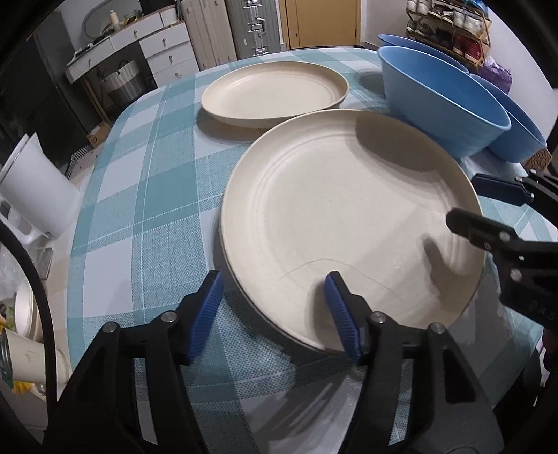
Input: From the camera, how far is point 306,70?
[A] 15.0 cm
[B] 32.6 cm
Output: [B]
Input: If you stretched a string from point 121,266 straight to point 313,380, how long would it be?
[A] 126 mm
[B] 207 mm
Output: [B]
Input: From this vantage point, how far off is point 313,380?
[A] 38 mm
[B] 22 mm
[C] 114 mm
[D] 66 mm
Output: [C]
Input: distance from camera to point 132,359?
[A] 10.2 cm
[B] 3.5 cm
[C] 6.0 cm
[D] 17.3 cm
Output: [C]
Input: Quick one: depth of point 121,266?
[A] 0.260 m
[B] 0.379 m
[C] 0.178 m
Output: [C]
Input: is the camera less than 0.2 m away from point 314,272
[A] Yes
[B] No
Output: [A]
